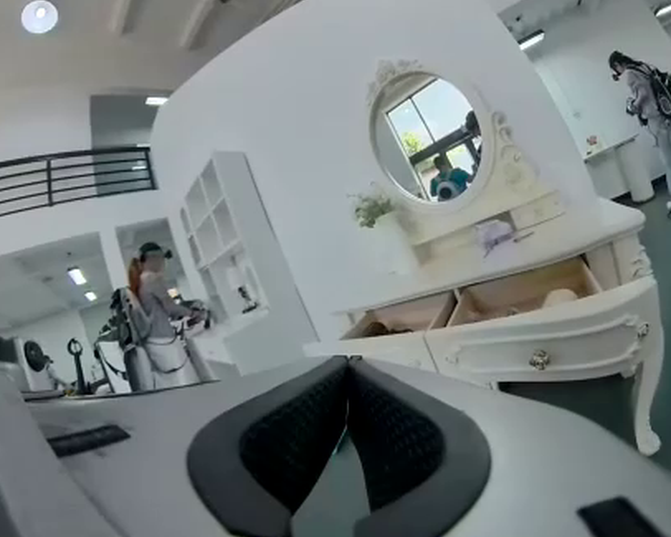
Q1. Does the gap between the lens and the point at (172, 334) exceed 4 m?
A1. no

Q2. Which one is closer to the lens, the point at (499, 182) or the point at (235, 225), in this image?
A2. the point at (499, 182)

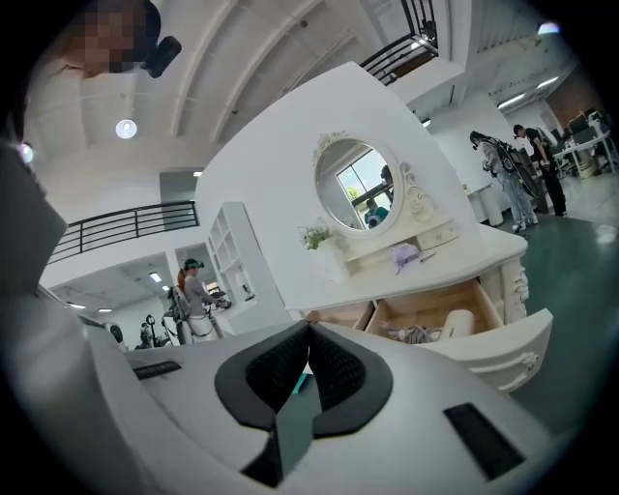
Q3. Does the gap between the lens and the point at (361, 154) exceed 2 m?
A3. no

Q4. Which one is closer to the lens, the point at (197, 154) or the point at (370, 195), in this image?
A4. the point at (370, 195)

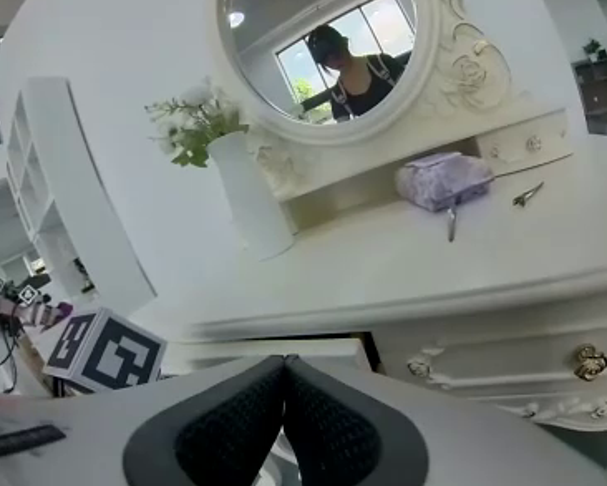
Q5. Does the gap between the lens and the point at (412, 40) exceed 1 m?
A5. no

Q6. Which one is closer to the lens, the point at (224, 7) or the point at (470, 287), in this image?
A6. the point at (470, 287)

